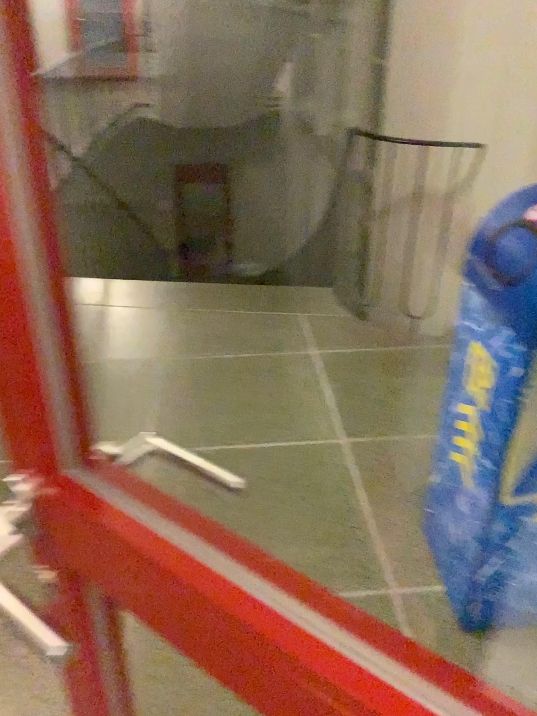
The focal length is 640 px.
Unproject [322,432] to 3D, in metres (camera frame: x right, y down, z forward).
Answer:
(0.20, 0.28, 2.43)

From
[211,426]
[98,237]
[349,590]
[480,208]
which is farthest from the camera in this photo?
[98,237]

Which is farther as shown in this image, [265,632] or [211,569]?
[211,569]

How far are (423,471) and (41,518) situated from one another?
185 cm

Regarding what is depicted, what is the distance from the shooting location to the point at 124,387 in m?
2.70

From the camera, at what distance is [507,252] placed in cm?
139

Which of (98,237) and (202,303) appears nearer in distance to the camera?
(202,303)

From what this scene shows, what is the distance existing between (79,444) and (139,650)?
1.30 m

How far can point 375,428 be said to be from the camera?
97.5 inches

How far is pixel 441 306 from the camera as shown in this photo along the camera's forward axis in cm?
303

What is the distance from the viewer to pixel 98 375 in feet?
9.12

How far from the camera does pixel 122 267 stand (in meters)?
4.41

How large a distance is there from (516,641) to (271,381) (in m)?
1.41

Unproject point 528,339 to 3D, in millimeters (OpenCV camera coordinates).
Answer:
(534, -38, 1303)

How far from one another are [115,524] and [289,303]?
9.85ft

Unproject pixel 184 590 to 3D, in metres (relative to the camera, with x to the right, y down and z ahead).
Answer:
(-0.06, 0.16, 0.43)

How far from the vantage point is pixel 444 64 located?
3243 mm

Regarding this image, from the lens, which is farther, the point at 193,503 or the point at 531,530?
the point at 193,503

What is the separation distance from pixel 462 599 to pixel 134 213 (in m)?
3.76

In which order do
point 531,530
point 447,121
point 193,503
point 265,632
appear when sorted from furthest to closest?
point 447,121
point 193,503
point 531,530
point 265,632

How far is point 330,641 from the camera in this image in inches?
16.5

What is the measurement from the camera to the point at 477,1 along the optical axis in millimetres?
2803

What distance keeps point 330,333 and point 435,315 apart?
0.51 meters
